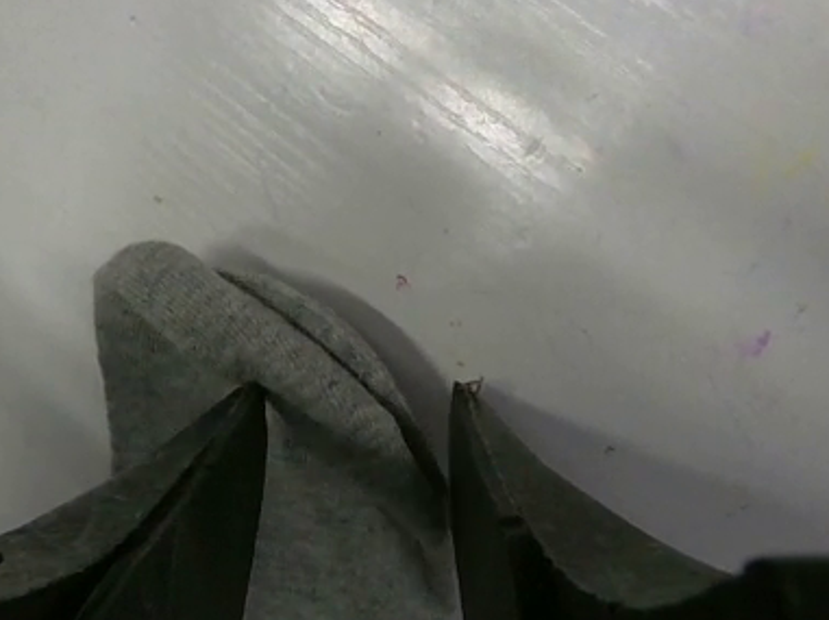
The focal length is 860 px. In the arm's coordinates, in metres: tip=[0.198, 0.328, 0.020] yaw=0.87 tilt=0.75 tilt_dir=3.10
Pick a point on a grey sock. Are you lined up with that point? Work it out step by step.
Grey sock: pixel (351, 597)
Where the gripper would land, going straight down: (355, 410)
Offset right in the image ≈ -0.004 m
Offset up in the image ≈ -0.042 m
Image right, in the arm's axes = (cos(yaw), sin(yaw)) = (cos(0.87), sin(0.87)) = (0.645, 0.764)
Image up, in the arm's axes = (-sin(yaw), cos(yaw)) = (-0.764, 0.645)
Move = offset right × image right + offset up × image up = -0.004 × (0.645, 0.764) + (-0.042) × (-0.764, 0.645) = (0.030, -0.030) m
New position = tip + move = (0.198, 0.328) + (0.030, -0.030) = (0.228, 0.298) m
Length of the move = √(0.030² + (-0.030)²) = 0.042 m
Lined up (within 0.02 m)? 0.042 ≥ 0.02, so no
